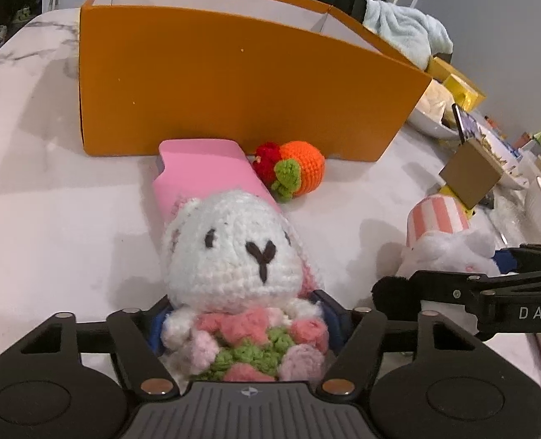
Question: Need to know the nearer one: the spot at (474, 250) or the spot at (411, 73).
[a] the spot at (411, 73) [b] the spot at (474, 250)
Answer: b

Question: What's the distance from my viewpoint to the spot at (300, 116)?
[a] 9.5 inches [b] 4.4 inches [c] 43.7 inches [d] 20.3 inches
Answer: a

Question: Is the spot at (173, 122) farther from the camera than the spot at (441, 268)?
[a] No [b] Yes
Answer: b

Question: Depth reading at the spot at (476, 269)?
[a] 6.6 inches [b] 13.1 inches
Answer: a

Question: What's the distance to the spot at (140, 113) from the camera position?
[a] 4.6 inches [b] 7.5 inches
Answer: b

